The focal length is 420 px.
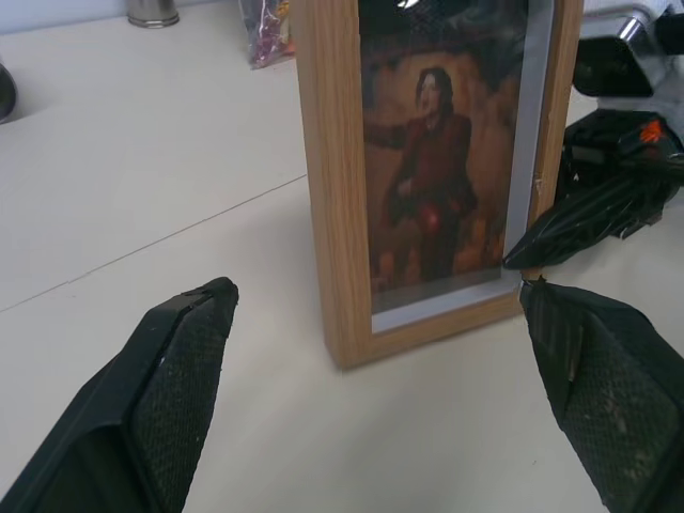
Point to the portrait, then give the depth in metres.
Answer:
(426,159), 0.183 metres

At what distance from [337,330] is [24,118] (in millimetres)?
361

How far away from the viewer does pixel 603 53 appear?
0.202 meters

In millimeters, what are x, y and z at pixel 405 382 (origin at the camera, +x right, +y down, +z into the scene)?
(32, 62, 211)

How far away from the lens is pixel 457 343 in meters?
0.227

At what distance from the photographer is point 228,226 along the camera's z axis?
0.281 m

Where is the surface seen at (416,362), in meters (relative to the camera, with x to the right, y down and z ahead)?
(0.038, 0.054, 0.219)

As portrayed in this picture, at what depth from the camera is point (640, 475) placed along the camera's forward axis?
0.205ft

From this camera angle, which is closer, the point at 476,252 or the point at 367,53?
the point at 367,53

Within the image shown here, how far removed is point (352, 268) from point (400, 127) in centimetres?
6.1

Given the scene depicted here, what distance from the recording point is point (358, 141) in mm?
153

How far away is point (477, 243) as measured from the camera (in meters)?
0.213

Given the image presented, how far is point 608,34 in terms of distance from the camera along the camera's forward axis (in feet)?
0.633

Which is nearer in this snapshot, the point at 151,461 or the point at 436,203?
the point at 151,461

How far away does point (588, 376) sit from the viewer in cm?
7.4

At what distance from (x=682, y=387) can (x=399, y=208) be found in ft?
0.453

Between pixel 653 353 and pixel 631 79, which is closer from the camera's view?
pixel 653 353

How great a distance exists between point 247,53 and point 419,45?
386 mm
